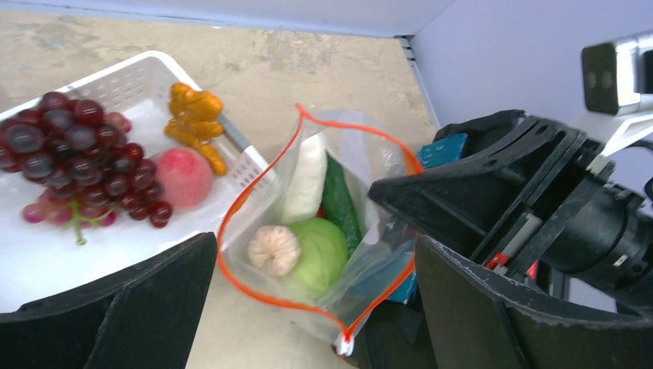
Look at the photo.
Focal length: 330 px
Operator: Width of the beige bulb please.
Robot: 0.048 meters
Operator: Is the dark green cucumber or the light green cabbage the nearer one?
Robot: the light green cabbage
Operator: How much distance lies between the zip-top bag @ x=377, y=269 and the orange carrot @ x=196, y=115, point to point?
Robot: 0.236 meters
